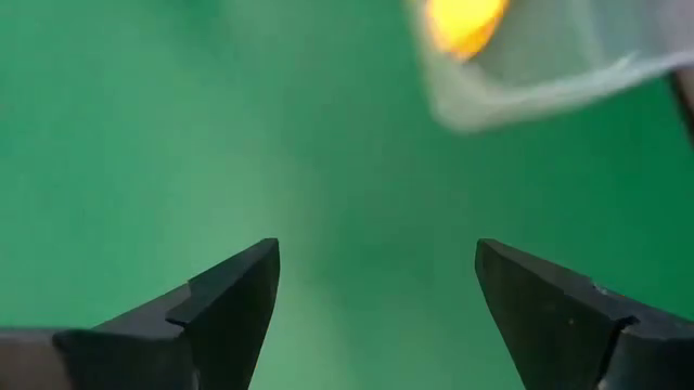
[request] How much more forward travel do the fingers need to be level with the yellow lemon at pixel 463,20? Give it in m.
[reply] 0.118 m
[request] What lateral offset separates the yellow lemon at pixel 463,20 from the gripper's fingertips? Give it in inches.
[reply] 2.0 in right
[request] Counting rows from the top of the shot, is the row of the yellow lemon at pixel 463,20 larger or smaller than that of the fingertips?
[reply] smaller
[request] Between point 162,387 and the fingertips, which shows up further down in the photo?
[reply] point 162,387
